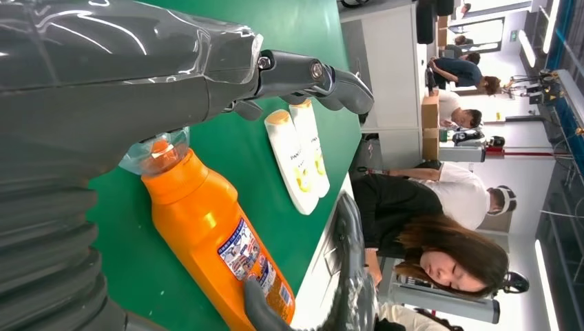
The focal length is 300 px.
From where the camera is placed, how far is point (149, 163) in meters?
0.22

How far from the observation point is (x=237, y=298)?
11.00 inches

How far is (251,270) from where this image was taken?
0.29 m
